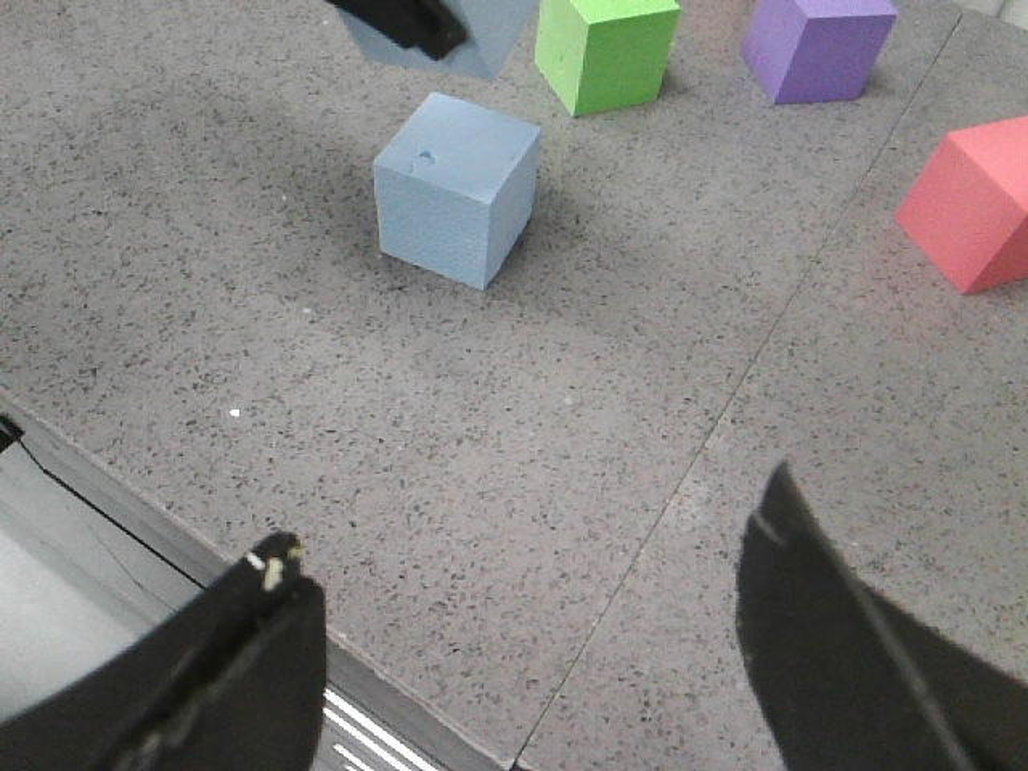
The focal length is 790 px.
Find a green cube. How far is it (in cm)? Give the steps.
Pixel: (601, 48)
Edge pixels: (535, 57), (667, 57)
Apparent size = 667 - 535 = 132 px
Actual size ~ 8.3 cm
Depth = focal length * actual size / apparent size = 790 * 8.3 / 132 = 49.7 cm
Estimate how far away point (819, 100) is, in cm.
51.7
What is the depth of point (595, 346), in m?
0.386
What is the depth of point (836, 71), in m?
0.500
